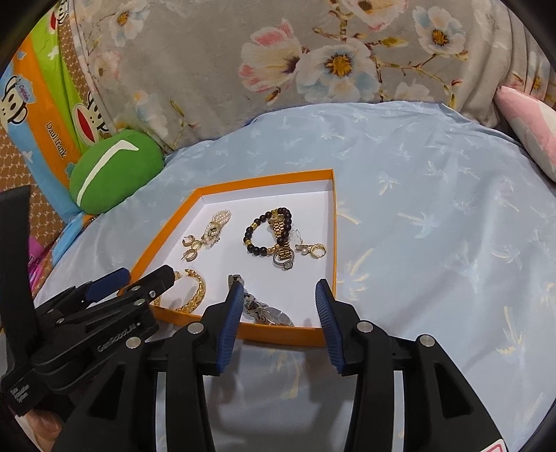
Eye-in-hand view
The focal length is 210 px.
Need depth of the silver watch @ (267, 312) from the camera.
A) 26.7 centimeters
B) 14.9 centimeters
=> B
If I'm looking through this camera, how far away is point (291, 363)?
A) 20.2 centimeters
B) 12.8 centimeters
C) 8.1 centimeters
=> B
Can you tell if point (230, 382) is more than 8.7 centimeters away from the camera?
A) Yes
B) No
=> A
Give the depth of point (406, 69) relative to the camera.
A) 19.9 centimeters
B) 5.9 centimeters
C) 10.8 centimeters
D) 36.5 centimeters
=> D
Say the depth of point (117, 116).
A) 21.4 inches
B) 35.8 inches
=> A
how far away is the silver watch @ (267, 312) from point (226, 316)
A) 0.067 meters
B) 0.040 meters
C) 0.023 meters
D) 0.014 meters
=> A
